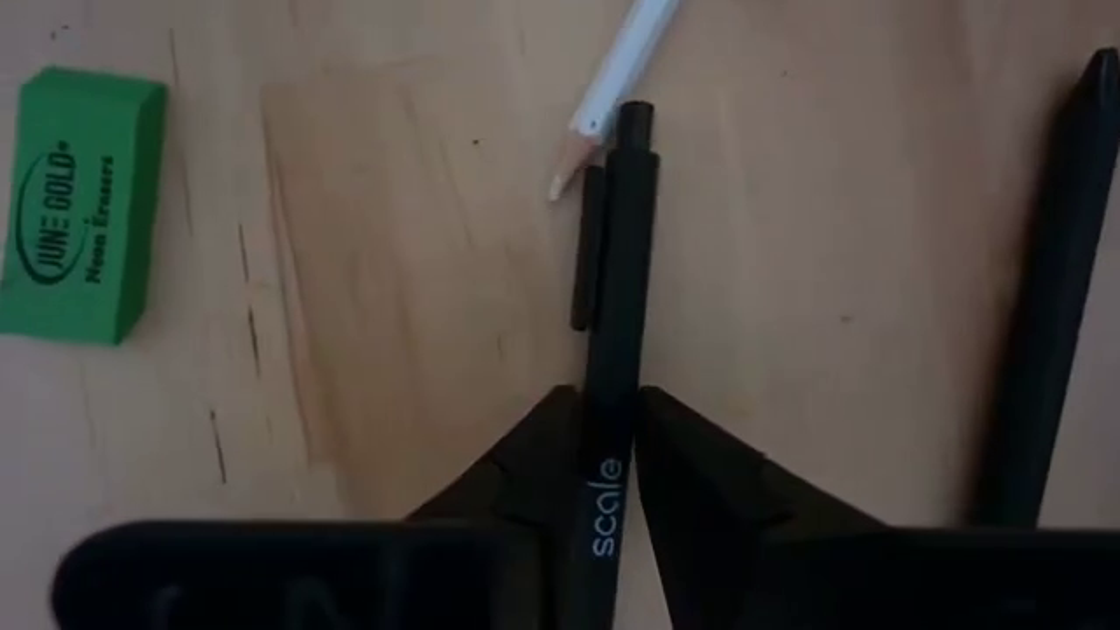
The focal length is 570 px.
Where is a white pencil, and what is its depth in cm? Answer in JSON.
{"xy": [616, 70], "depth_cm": 10.6}
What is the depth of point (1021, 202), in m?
0.11
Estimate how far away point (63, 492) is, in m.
0.10
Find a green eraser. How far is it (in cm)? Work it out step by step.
Pixel: (79, 200)
Edge pixels: (69, 340), (97, 73)
Apparent size = √((97 − 69)² + (340 − 73)²) = 268 px
Real size ≈ 4.6 cm
Distance = focal length × real size / apparent size = 570 × 4.6 / 268 = 9.8 cm
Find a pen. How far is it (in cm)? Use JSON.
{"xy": [611, 300], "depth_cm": 9.9}
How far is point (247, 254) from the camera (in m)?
0.10
